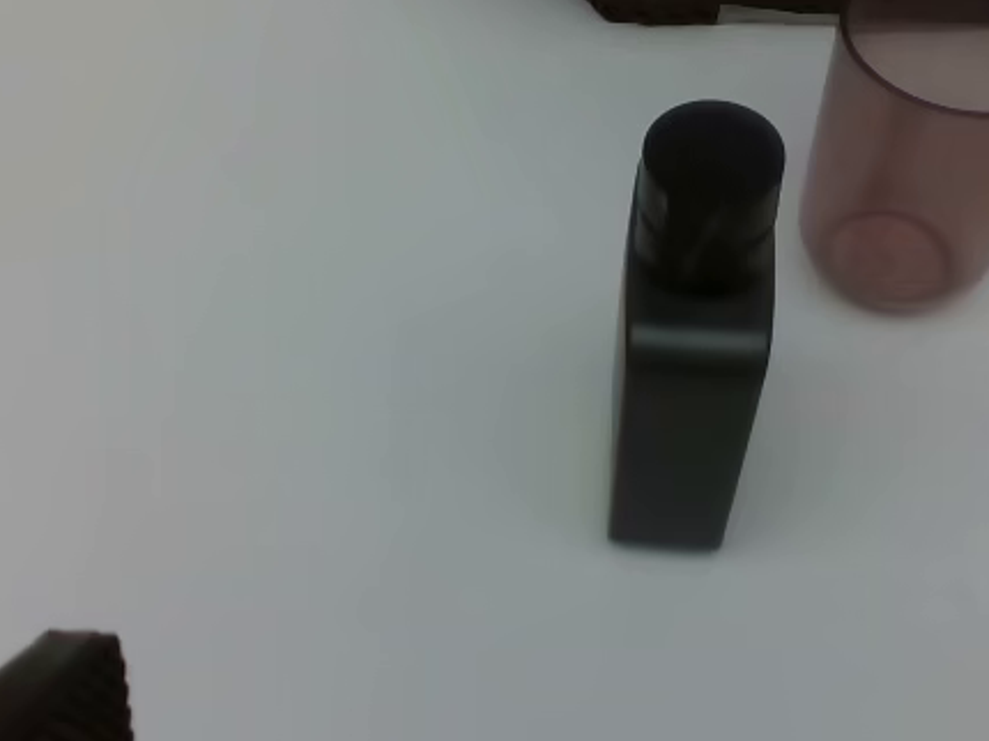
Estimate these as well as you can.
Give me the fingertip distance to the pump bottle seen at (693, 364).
The distance separating the pump bottle seen at (693, 364) from the fingertips is 19.6 cm.
